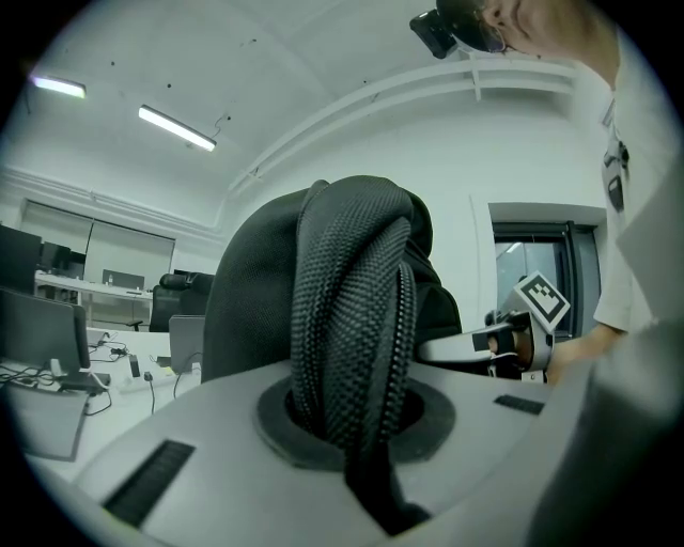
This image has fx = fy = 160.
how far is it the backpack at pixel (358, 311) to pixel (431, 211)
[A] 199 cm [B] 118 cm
[B] 118 cm

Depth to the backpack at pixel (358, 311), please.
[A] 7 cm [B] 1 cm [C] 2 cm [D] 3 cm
[A] 7 cm

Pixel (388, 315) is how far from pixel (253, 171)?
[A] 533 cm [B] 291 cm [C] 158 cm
[B] 291 cm

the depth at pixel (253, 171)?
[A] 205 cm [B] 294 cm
[A] 205 cm

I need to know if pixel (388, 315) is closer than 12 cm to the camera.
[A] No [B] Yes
[B] Yes

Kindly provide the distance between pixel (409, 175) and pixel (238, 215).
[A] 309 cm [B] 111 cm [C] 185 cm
[A] 309 cm

